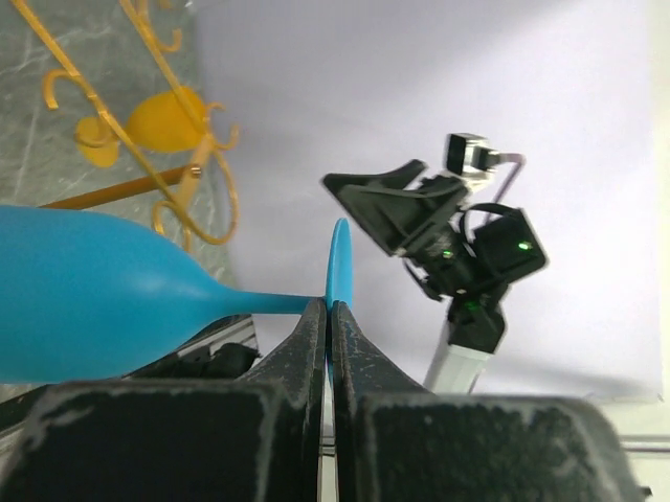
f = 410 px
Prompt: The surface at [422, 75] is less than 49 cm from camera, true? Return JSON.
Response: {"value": false}

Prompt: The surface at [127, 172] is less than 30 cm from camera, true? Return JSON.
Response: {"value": false}

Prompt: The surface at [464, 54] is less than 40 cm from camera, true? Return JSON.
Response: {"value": false}

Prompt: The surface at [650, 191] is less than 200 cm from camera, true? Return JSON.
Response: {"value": true}

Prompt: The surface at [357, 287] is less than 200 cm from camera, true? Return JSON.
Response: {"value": true}

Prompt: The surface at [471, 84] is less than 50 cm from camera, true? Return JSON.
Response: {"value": false}

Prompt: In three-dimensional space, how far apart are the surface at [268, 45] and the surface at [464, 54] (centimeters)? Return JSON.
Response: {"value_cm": 41.5}

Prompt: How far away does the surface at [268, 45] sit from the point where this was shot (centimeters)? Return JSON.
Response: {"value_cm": 89.1}

